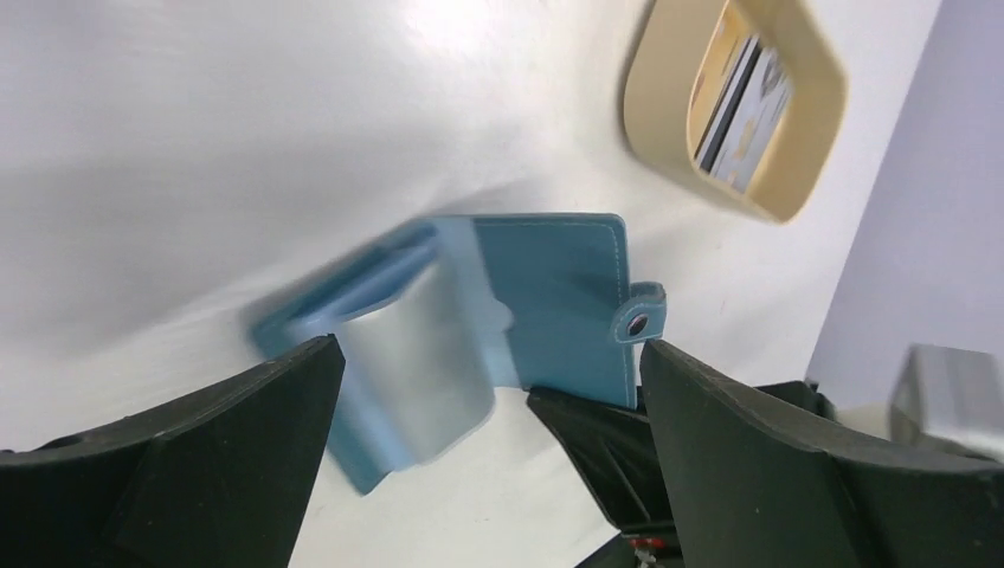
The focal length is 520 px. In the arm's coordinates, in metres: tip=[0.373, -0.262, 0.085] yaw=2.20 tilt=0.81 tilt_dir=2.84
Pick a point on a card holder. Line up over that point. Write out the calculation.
Card holder: at (478, 304)
Going straight down, the gripper lands at: (390, 278)
Error right in the picture ≈ 0.040 m
Error up in the picture ≈ -0.024 m
Picture right, in the arm's axes = (cos(yaw), sin(yaw)) = (cos(2.20), sin(2.20)) = (-0.589, 0.808)
Picture up, in the arm's axes = (-sin(yaw), cos(yaw)) = (-0.808, -0.589)
Move = error right × picture right + error up × picture up = 0.040 × (-0.589, 0.808) + (-0.024) × (-0.808, -0.589) = (-0.004, 0.046) m
Target = tip + move = (0.373, -0.262) + (-0.004, 0.046) = (0.369, -0.216) m
Distance to move = √((-0.004)² + 0.046²) = 0.046 m
Lined up before the move (within 0.02 m)? 0.046 ≥ 0.02, so no
